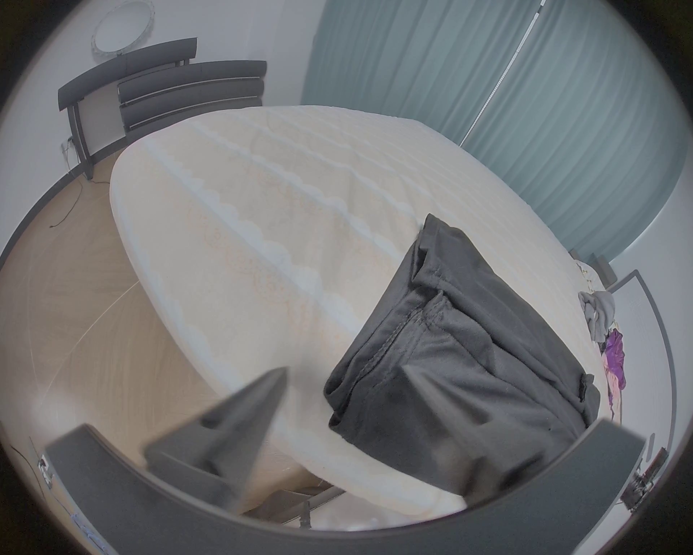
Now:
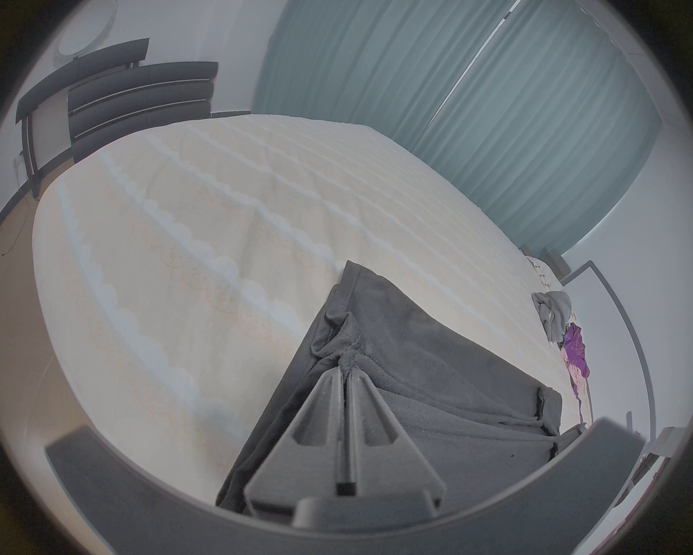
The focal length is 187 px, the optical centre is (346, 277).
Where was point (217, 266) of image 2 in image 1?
[328, 203]
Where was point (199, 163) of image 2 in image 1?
[290, 135]
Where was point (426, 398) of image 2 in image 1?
[497, 327]
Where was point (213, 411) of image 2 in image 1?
[331, 303]
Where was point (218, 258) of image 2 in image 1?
[328, 198]
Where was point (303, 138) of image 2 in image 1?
[367, 127]
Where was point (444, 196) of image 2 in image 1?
[495, 188]
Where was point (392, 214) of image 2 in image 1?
[453, 193]
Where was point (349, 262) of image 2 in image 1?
[430, 215]
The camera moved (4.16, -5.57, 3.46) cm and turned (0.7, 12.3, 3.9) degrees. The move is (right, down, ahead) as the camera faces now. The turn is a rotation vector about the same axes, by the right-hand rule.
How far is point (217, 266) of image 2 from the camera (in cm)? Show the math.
Same point in image 1: (328, 203)
Lens distortion: too large to triangulate
Estimated depth: about 12.4 cm
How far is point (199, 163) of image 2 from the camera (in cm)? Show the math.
Same point in image 1: (290, 135)
Lens distortion: too large to triangulate
Estimated depth: about 17.5 cm
